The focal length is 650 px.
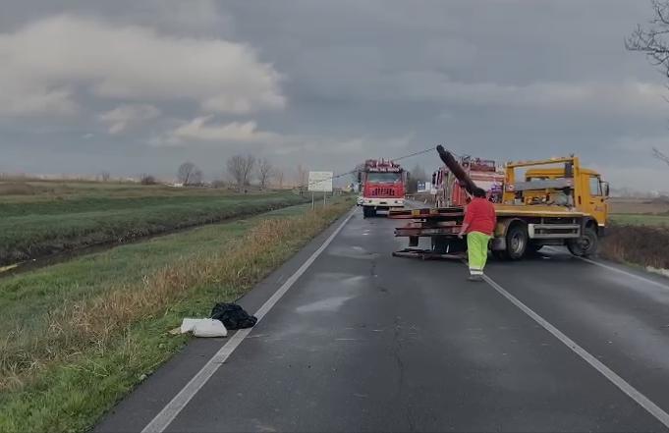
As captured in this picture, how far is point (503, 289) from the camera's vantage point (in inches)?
449

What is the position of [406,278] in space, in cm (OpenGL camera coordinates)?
(141, -122, -1273)

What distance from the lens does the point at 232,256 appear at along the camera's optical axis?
14258 mm

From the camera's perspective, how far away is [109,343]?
7164 mm

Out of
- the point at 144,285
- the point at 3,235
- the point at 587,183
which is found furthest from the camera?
the point at 3,235

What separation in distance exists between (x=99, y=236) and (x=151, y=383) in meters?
26.5

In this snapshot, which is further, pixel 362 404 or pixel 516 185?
pixel 516 185

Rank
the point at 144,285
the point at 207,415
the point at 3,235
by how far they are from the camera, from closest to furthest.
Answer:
the point at 207,415 → the point at 144,285 → the point at 3,235

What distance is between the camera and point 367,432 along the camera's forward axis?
457 cm

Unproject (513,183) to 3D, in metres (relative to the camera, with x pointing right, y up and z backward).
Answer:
(5.28, 0.99, -19.09)

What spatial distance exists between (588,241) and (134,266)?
1264 cm

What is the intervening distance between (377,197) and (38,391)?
34.1 meters

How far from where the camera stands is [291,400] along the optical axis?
5273 mm

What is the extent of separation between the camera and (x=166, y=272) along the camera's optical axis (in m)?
11.4

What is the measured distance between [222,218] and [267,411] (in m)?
45.9

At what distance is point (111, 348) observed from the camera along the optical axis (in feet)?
22.5

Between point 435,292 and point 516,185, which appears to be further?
point 516,185

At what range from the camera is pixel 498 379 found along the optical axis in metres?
5.91

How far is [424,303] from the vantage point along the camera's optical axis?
9844mm

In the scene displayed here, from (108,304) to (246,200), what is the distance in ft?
220

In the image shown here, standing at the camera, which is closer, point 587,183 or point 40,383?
point 40,383

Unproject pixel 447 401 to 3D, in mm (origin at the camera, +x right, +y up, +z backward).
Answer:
(918, -1500, -5250)

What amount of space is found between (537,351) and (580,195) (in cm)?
1169
